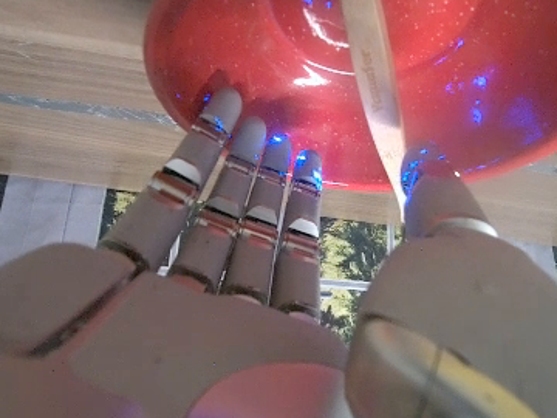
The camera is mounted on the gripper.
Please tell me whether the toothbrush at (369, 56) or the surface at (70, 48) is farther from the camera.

Given the toothbrush at (369, 56) and the surface at (70, 48), the farther one from the lens is the surface at (70, 48).

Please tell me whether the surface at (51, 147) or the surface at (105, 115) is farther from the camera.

Given the surface at (51, 147) and the surface at (105, 115), the farther one from the lens is the surface at (51, 147).

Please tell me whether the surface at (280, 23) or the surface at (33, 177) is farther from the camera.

Given the surface at (280, 23) and the surface at (33, 177), the farther one from the lens is the surface at (33, 177).

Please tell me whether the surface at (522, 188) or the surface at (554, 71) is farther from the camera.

Given the surface at (522, 188) and the surface at (554, 71), the farther one from the lens is the surface at (522, 188).

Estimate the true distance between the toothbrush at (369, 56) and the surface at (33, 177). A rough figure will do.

Going straight from the toothbrush at (369, 56) to the surface at (33, 177) covers 0.58 metres.

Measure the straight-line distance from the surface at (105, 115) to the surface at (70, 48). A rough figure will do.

Measured point to point, the surface at (105, 115) and the surface at (70, 48) are 0.08 metres apart.

